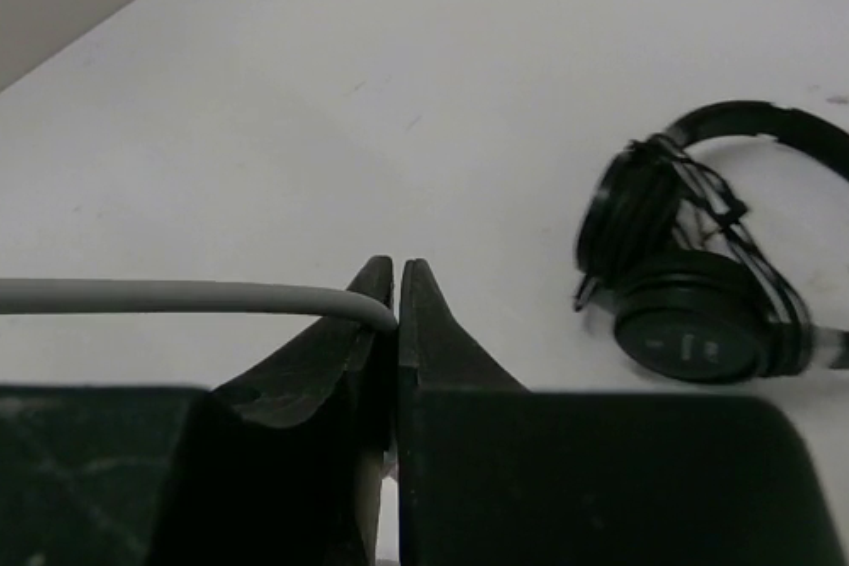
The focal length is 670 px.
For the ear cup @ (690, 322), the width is 6.3 cm.
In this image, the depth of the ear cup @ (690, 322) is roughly 28.8 cm.
